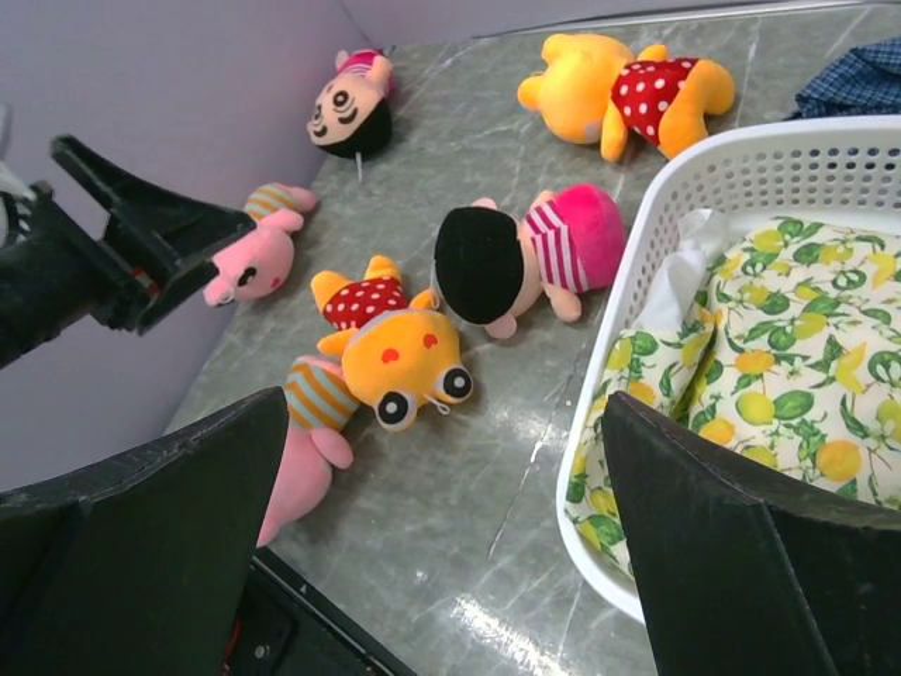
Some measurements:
> How far must the end effector move forward until its tips are level with the white slotted basket at pixel 818,169?
27.5 centimetres
> How far must the end effector move forward until its tips are level with the pink-clad doll at pixel 496,261?
28.1 centimetres
> How far must the end effector move forward until its tips are level with the orange plush toy at pixel 396,345?
22.8 centimetres
> Is the white slotted basket at pixel 818,169 right of the gripper or left of it?
right
> Is the pink-clad doll at pixel 496,261 positioned to the left or right of the gripper in this frame?
right
> Exercise: find the lateral displacement from the fingertips to the orange plush toy at pixel 396,345.
5.4 centimetres left
